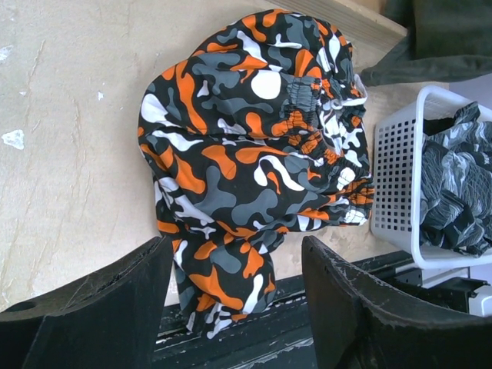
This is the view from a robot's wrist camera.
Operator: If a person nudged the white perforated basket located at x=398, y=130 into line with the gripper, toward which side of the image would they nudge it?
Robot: left
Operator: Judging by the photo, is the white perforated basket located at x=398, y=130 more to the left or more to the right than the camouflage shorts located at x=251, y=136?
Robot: right
